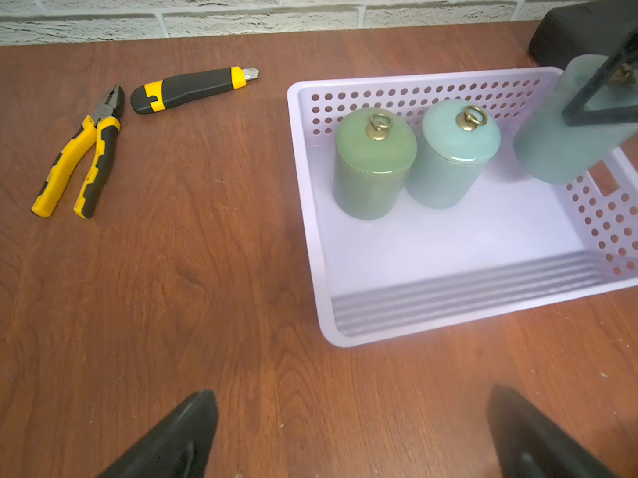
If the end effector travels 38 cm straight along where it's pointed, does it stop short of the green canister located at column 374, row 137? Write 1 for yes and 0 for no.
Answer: 0
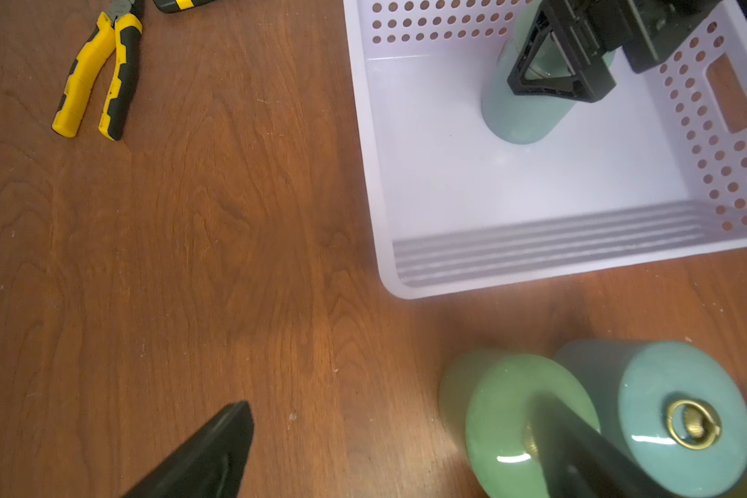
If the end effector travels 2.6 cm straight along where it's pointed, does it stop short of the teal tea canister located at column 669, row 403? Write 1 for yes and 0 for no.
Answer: 1
